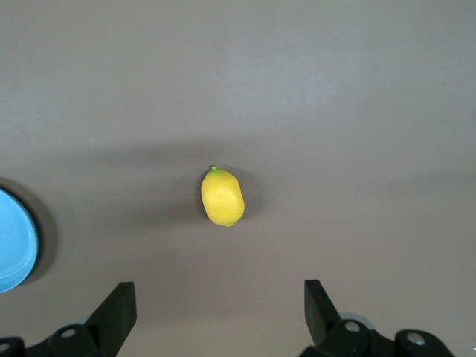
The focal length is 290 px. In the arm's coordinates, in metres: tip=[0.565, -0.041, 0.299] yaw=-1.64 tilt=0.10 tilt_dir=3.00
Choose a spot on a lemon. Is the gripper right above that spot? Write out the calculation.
Lemon: pixel (222, 197)
Spot straight below the gripper: (231, 182)
Offset right in the picture ≈ -0.014 m
Offset up in the picture ≈ -0.019 m
Picture right, in the arm's axes = (cos(yaw), sin(yaw)) = (cos(-1.64), sin(-1.64)) = (-0.069, -0.998)
Picture up, in the arm's axes = (-sin(yaw), cos(yaw)) = (0.998, -0.069)
Move = offset right × picture right + offset up × picture up = -0.014 × (-0.069, -0.998) + (-0.019) × (0.998, -0.069) = (-0.018, 0.015) m
Target = tip + move = (0.565, -0.041) + (-0.018, 0.015) = (0.547, -0.026) m
Distance to move = √((-0.018)² + 0.015²) = 0.023 m
Lined up (within 0.02 m)? 0.023 ≥ 0.02, so no
